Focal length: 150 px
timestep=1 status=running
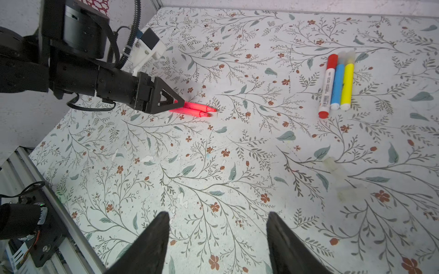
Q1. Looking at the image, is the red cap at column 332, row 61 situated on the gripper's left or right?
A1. right

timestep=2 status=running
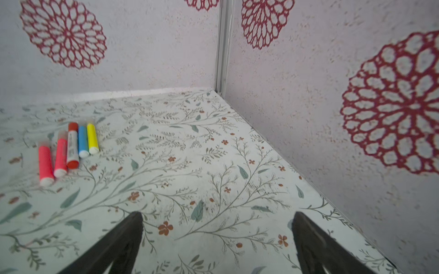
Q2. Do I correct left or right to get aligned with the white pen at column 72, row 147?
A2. left

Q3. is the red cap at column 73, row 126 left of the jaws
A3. yes

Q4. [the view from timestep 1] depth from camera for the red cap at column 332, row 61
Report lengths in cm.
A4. 31.9 cm

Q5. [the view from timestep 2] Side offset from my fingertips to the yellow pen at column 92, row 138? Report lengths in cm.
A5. 26.1 cm to the left

